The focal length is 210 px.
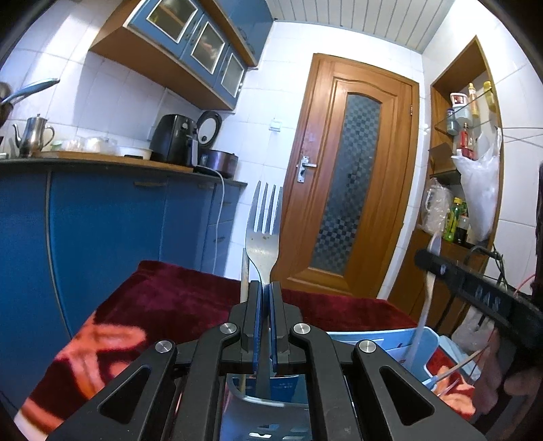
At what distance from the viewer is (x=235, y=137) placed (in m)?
1.405

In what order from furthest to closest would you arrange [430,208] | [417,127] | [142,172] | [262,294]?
[417,127] > [430,208] > [142,172] > [262,294]

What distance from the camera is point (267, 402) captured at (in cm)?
7.2

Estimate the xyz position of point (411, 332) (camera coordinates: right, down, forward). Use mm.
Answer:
(139, 96, 150)

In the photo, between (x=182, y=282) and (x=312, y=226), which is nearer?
(x=182, y=282)

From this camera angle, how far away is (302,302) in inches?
15.29

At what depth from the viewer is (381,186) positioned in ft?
4.024

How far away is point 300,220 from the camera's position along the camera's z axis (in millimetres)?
1373

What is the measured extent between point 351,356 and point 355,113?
4.990 ft

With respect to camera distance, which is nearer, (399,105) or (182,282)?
(182,282)

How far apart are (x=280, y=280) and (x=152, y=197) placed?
3.473ft

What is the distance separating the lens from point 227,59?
3.278 ft

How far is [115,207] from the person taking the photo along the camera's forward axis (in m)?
0.489

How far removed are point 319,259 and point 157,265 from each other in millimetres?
1179

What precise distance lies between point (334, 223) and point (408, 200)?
0.565 metres

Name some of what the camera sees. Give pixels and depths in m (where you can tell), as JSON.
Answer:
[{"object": "silver metal fork", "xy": [263, 234], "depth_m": 0.140}, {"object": "pale blue plastic utensil bin", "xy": [373, 339]}, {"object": "patterned glass pane", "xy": [349, 183]}, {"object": "thin wooden stick", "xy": [244, 271]}]

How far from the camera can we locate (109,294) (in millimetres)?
519

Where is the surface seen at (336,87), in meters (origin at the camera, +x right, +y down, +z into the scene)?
(0.491, -1.022, 1.165)
